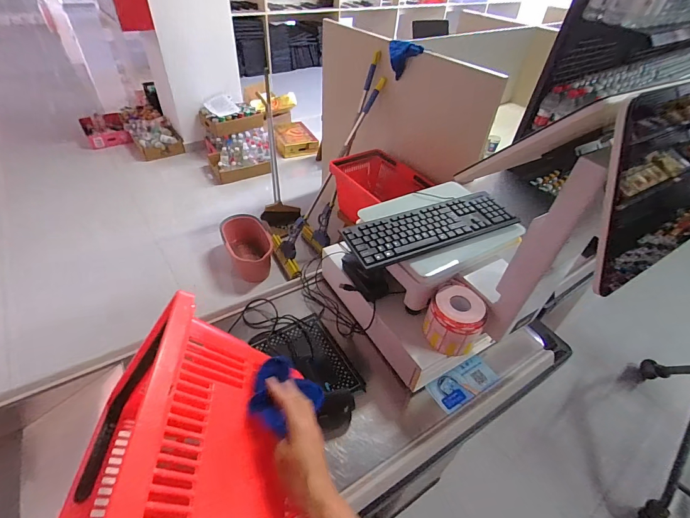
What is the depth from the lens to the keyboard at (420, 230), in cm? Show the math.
Edges: (349, 250), (505, 208)
Physical span across the view ≈ 36.1 cm
Span in the image = √((505 − 349)² + (250 − 208)²) = 162 px
Focal length ≈ 350 px
Distance from the camera = focal length × physical span ÷ span in the image = 350 × 36.1 ÷ 162 = 78.0 cm
